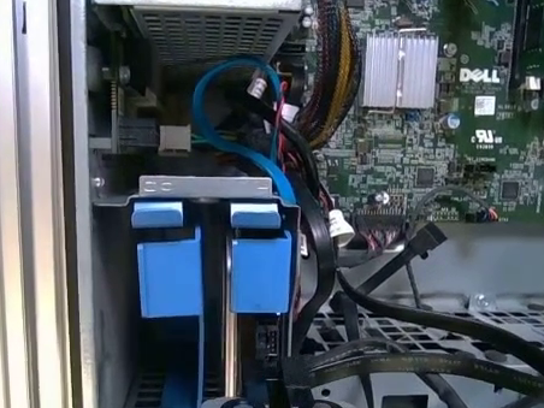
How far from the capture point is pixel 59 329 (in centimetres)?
30.5

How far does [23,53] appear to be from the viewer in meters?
0.288

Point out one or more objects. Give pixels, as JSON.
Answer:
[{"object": "disk wire", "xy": [320, 264]}]

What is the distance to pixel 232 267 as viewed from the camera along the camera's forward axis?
0.161 m

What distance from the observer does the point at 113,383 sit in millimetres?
194

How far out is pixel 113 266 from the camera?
178 mm

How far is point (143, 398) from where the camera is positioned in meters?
0.232

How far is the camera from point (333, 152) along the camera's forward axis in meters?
0.299

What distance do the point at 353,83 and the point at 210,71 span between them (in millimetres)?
68

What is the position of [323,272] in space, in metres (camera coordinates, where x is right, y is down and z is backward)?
(0.021, 0.029, -0.201)

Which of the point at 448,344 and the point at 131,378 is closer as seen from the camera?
the point at 131,378

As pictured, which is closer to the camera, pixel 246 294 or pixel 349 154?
pixel 246 294

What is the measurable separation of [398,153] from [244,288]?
178 mm

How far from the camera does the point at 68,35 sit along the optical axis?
135 millimetres

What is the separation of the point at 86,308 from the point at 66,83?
0.069 m

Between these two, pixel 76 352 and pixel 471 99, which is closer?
pixel 76 352

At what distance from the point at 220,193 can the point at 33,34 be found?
21.1 centimetres

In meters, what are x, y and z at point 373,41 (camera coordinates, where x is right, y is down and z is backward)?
(0.059, -0.095, -0.291)
